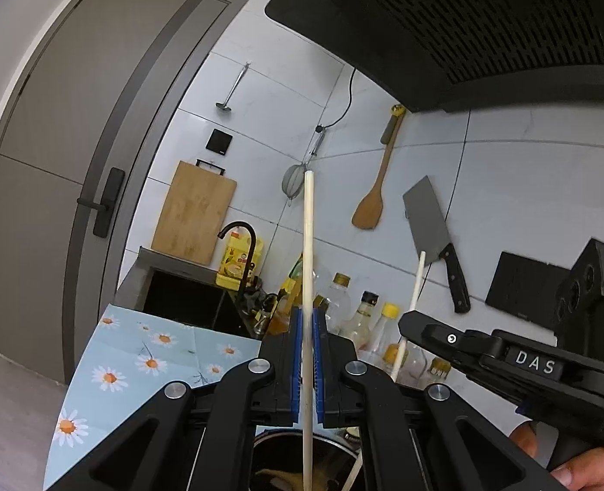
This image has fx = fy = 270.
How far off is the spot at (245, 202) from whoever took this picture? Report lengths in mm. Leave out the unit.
1095
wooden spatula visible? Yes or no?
yes
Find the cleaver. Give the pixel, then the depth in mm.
(433, 228), 470 mm
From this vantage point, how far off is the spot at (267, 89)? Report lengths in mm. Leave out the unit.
1026
